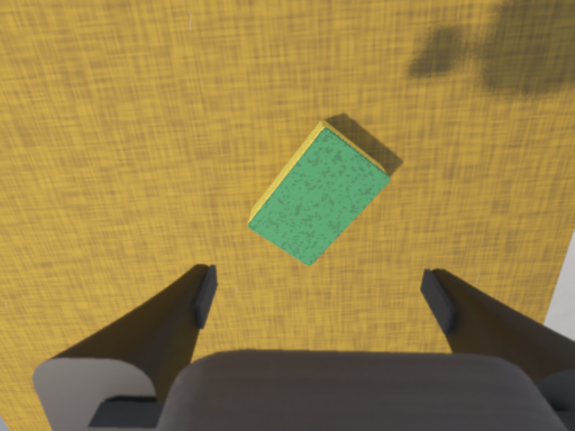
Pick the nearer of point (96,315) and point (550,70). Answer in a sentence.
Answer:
It's point (550,70).
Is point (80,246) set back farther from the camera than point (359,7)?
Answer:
Yes
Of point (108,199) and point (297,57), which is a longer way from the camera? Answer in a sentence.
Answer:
Point (108,199) lies farther out.
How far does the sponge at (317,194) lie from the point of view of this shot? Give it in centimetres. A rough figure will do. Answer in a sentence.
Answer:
The sponge at (317,194) sits about 30 cm away.
